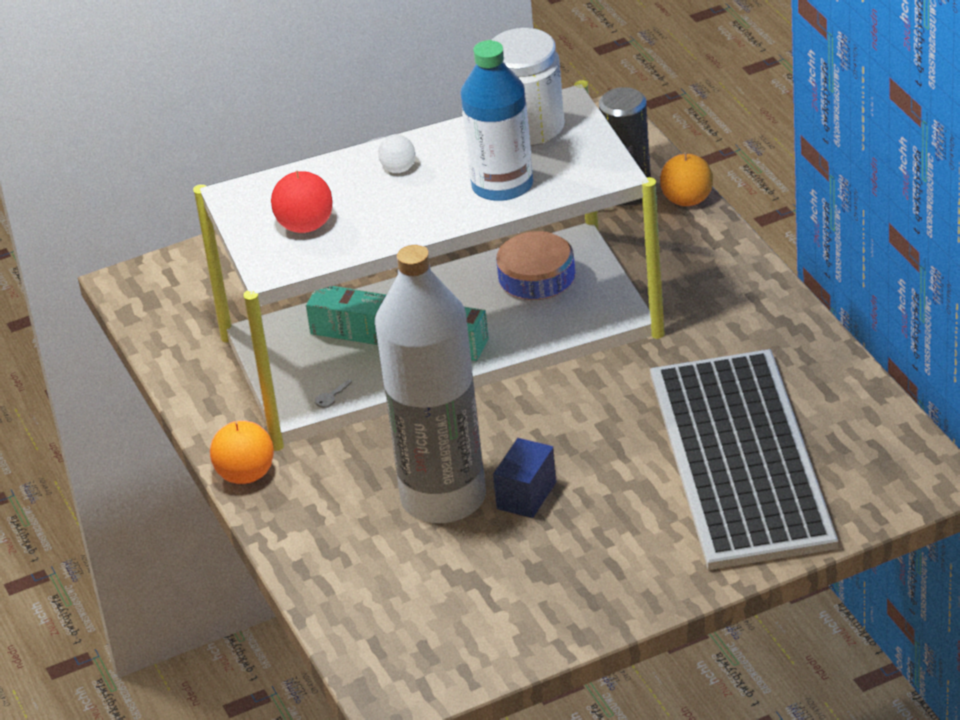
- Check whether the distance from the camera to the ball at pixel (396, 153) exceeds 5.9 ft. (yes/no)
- Yes
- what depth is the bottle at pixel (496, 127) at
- 9.7 ft
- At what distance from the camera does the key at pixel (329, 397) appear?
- 10.1 ft
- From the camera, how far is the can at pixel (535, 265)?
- 10.4 ft
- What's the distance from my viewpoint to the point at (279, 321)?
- 10.5 ft
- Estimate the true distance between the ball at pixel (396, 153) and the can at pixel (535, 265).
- 0.7 ft
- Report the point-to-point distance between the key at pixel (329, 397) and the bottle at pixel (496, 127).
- 1.1 ft
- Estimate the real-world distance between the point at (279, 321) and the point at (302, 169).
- 0.6 ft
